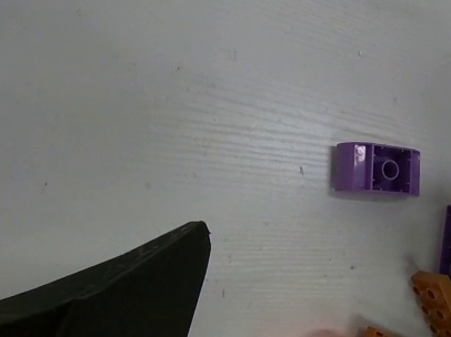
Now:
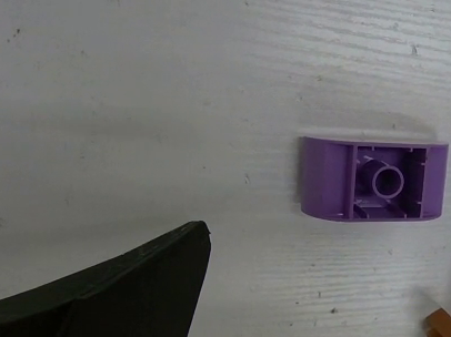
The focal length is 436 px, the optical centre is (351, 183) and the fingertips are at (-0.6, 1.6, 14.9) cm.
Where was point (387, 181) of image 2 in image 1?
[389, 169]
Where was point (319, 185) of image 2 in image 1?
[350, 169]
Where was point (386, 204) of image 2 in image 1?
[390, 183]
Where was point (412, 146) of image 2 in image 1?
[403, 148]
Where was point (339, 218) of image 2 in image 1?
[362, 191]
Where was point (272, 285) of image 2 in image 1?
[314, 245]
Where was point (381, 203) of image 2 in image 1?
[387, 182]
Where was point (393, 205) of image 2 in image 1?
[394, 184]
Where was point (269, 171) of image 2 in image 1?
[315, 165]
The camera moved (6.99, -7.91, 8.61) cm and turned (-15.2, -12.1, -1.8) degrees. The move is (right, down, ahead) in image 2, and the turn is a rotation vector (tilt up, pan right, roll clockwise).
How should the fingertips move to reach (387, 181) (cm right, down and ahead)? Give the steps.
Same point in image 1: (389, 169)
Lens distortion: small
Corrected for the turn = (389, 169) rotated by (15.2, 12.1, 1.8) degrees = (492, 49)
Disparity in y = 49 - 181 = -132 px
Pixels from centre = 49 - 183 = -134 px
Depth = (focal length × move down - pixels from centre × move ahead) / disparity = (436 × (-7.91) - (-134) × 8.61) / (-132) = (-3448.76 - (-1153.74)) / (-132) = -2295.02 / (-132) = 17.4 cm
Right of the camera = (x - centre x) × depth / focal length = (387 - 351) × 17.4 / 436 = 1.4 cm
Down from the camera = (y - centre y) × depth / focal length = (181 - 183) × 17.4 / 436 = -0.1 cm
Offset = (right, down, depth) - fingertips = (1.4, -0.1, 17.4) - (-0.6, 1.6, 14.9) = (2.0, -1.7, 2.5) cm
Is that point where the fingertips would close? no
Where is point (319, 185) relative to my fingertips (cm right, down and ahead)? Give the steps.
Same point in image 1: (350, 169)
Lens distortion: small
Corrected for the turn = (350, 169) rotated by (15.2, 12.1, 1.8) degrees = (449, 49)
Disparity in y = 49 - 185 = -136 px
Pixels from centre = 49 - 183 = -134 px
Depth = (focal length × move down - pixels from centre × move ahead) / disparity = (436 × (-7.91) - (-134) × 8.61) / (-136) = (-3448.76 - (-1153.74)) / (-136) = -2295.02 / (-136) = 16.9 cm
Right of the camera = (x - centre x) × depth / focal length = (319 - 351) × 16.9 / 436 = -1.2 cm
Down from the camera = (y - centre y) × depth / focal length = (185 - 183) × 16.9 / 436 = 0.1 cm
Offset = (right, down, depth) - fingertips = (-1.2, 0.1, 16.9) - (-0.6, 1.6, 14.9) = (-0.6, -1.5, 2.0) cm
Is that point where the fingertips would close? no
